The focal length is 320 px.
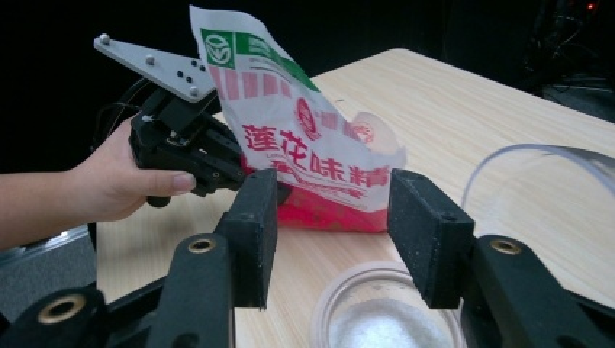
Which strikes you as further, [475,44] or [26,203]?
[475,44]

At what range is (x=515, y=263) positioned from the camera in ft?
0.201

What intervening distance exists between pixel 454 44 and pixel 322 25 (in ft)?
1.997

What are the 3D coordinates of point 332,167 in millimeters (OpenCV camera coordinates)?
(18, -4, 214)

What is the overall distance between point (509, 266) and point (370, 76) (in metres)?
0.549

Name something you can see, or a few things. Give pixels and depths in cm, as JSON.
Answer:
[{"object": "jar", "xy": [389, 308], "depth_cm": 25.2}]

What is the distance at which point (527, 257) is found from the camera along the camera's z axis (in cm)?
6.3

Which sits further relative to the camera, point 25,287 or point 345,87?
point 25,287

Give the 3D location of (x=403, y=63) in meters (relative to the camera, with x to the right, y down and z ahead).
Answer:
(0.182, -0.208, 0.591)

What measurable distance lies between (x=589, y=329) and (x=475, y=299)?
0.90 inches

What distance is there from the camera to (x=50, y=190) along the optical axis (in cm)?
27.7

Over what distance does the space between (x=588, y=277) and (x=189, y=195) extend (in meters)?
0.402

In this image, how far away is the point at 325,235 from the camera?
31.7 centimetres

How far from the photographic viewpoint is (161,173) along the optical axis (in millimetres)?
250

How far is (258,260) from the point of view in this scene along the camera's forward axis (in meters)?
0.072

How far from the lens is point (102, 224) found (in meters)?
0.375

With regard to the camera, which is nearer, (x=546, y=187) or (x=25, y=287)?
(x=546, y=187)

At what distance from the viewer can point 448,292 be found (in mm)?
76
